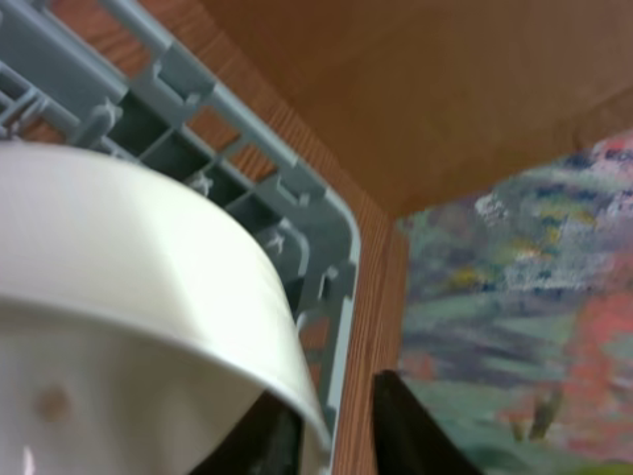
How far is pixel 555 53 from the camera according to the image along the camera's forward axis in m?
0.379

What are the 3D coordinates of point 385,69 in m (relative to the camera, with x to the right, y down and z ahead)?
(0.071, -0.170, 0.429)

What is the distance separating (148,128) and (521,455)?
3.537 ft

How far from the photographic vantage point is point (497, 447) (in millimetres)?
966

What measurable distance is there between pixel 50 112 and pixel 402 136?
340 mm

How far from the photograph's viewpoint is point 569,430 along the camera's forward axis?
33.26 inches

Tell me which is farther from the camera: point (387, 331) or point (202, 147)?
point (387, 331)

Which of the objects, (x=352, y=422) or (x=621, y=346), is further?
(x=621, y=346)

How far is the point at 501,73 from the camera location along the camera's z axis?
0.404 m

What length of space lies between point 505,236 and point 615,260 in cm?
14.3

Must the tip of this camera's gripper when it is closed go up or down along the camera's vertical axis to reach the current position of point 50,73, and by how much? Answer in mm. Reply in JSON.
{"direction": "up", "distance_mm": 122}

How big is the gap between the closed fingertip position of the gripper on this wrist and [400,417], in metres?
0.028

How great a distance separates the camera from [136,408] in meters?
0.136

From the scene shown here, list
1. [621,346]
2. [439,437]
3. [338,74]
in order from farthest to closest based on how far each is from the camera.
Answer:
[621,346] → [338,74] → [439,437]

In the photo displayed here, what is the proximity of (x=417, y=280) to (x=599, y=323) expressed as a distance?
27.9cm

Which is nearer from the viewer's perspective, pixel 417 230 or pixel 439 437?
pixel 439 437

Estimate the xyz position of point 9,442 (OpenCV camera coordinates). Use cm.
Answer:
(-8.5, 5.7, 12.2)

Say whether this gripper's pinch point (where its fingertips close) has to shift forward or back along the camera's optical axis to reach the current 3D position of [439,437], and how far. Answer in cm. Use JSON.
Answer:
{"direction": "back", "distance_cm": 3.2}

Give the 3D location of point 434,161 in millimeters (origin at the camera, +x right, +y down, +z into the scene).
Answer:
(137, -88, 490)

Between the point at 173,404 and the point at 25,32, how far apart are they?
196 millimetres

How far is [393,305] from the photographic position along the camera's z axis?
1.619 ft

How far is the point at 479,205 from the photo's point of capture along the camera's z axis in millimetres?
524

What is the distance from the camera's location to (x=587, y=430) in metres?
0.829

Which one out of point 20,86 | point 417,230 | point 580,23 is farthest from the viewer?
point 417,230

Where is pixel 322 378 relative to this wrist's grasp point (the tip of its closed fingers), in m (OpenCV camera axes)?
(-0.001, 0.040, 0.132)

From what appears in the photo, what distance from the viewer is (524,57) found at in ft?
1.275

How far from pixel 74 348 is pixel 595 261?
599 mm
